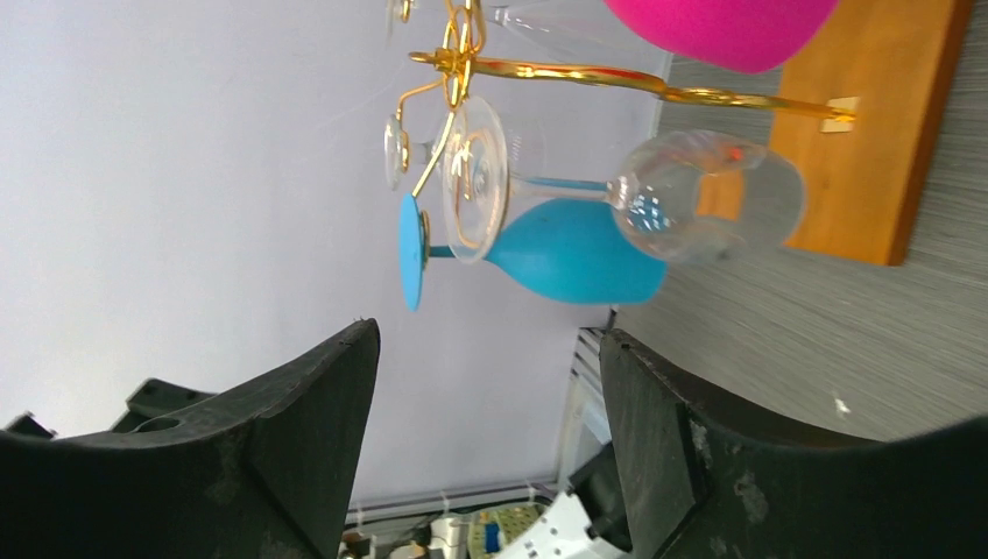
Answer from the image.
The pink cup lies roughly 6.7 in from the fingertips.
